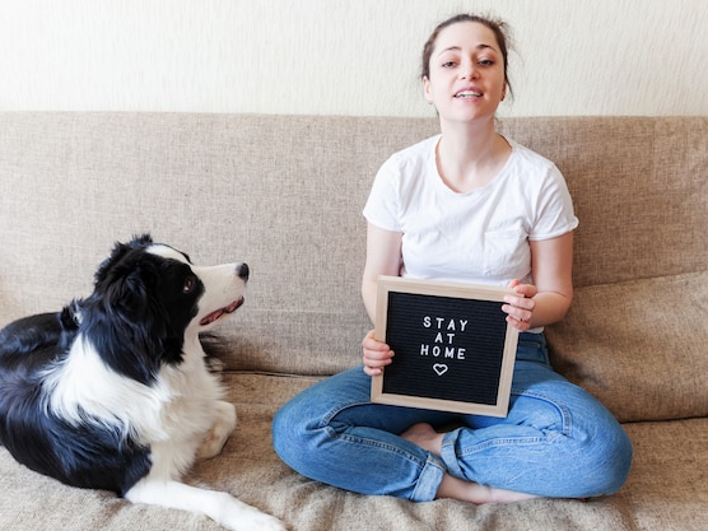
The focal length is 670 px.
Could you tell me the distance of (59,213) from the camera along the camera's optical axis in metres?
1.84

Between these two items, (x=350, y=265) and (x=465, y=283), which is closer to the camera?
(x=465, y=283)

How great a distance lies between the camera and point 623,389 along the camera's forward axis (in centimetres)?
166

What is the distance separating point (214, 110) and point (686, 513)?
164 centimetres

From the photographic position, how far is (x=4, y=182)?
6.04ft

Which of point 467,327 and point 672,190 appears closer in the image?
point 467,327

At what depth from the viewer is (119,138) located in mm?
1838

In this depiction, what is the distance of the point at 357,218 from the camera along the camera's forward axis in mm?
1812

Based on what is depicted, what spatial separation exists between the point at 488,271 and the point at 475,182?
0.22 metres

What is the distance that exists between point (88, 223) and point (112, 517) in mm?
815

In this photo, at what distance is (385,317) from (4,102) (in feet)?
4.74

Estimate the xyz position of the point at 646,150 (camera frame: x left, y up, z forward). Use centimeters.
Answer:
(-79, 31, 179)

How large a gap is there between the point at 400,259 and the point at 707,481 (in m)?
0.86

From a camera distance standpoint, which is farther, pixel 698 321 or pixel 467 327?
pixel 698 321

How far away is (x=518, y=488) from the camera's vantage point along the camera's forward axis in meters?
1.42

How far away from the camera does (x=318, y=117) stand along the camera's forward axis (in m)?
1.86

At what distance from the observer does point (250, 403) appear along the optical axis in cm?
177

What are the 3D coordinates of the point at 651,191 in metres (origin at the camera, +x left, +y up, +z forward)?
(-0.80, 0.20, 1.79)

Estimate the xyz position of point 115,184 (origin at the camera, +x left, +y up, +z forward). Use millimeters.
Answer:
(654, 223, 1828)

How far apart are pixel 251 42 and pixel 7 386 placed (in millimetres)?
1144

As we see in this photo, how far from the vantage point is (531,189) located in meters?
1.56
